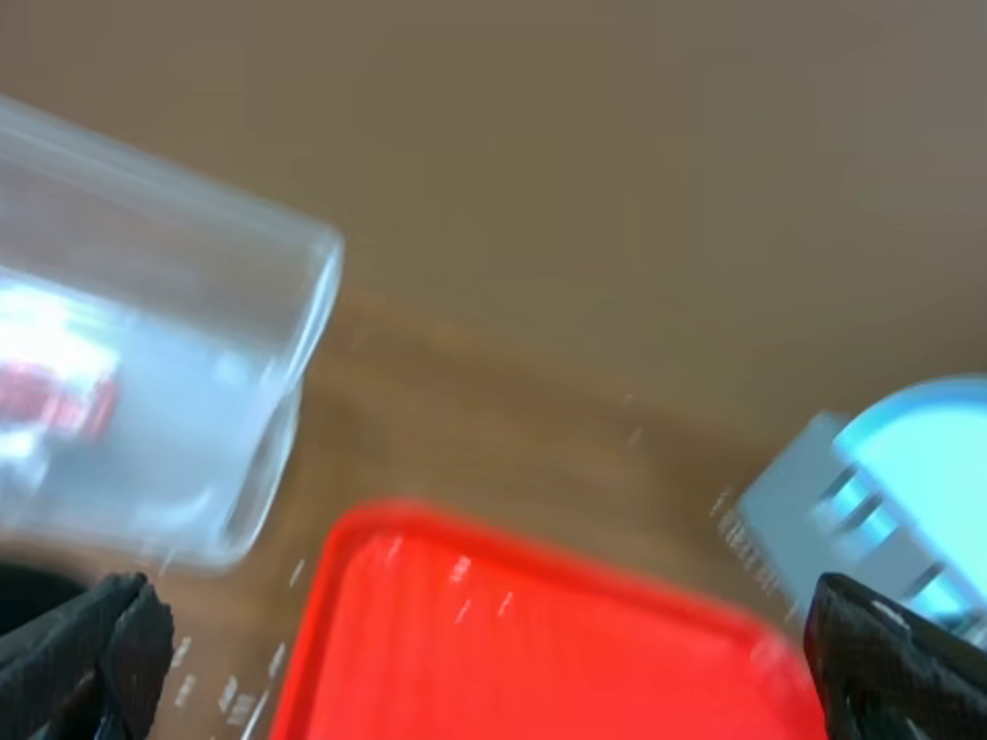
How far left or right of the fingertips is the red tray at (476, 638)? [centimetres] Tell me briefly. For the red tray: 0.5 centimeters left.
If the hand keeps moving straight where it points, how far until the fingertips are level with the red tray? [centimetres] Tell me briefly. 16.5 centimeters.
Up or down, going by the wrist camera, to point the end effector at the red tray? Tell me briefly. That's a move down.
